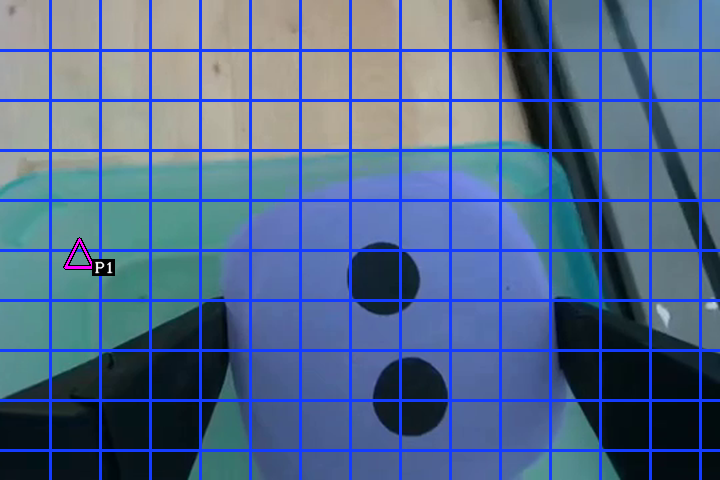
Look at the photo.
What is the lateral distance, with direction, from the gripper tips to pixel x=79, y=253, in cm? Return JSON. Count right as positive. {"right_cm": -12.4}
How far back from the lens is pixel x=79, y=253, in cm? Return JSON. {"answer_cm": 17.9}
